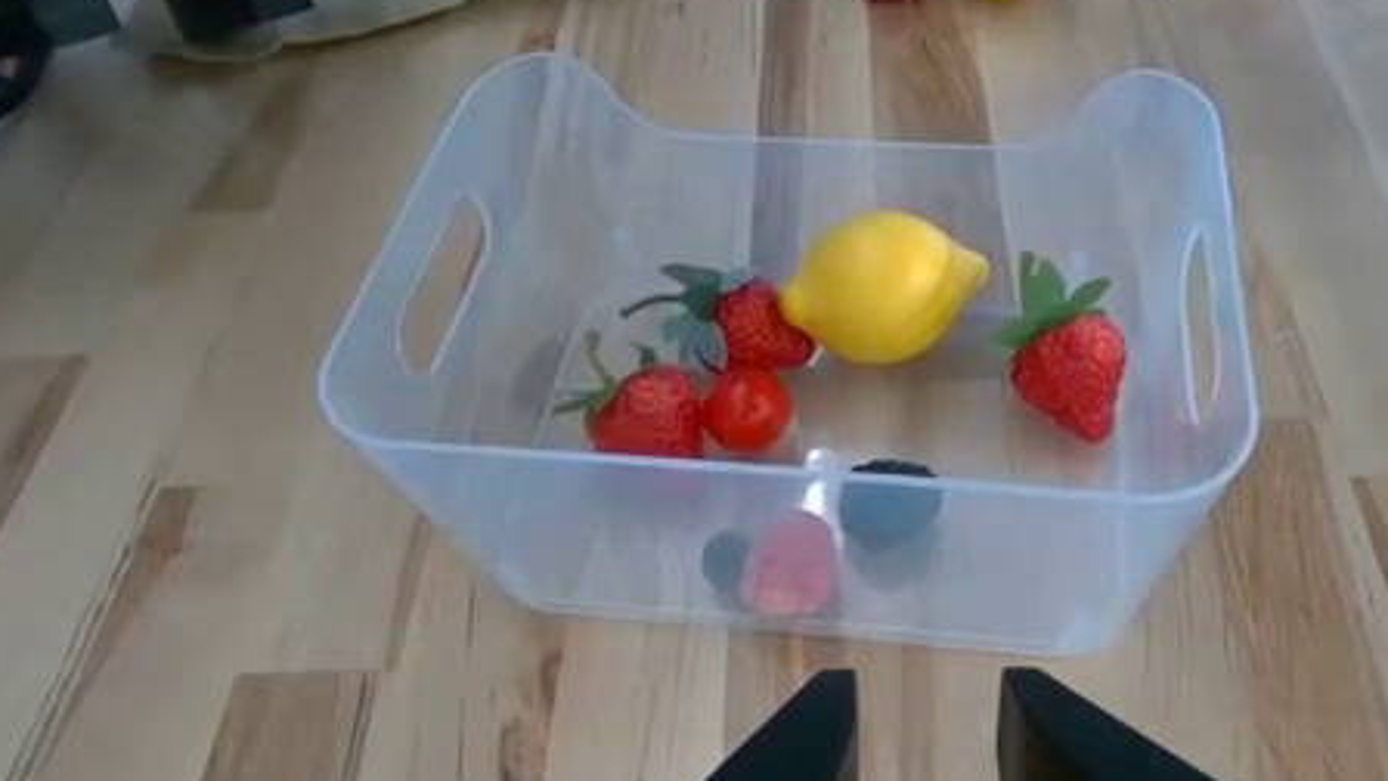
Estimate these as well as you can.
If the arm slides the yellow lemon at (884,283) to the right in the image, does that move it toward or away from the tupperware?
Answer:
Away from
Measuring each object's horizontal distance from the right edge of the image, which is farther, the tupperware or the yellow lemon?
Answer:
The tupperware
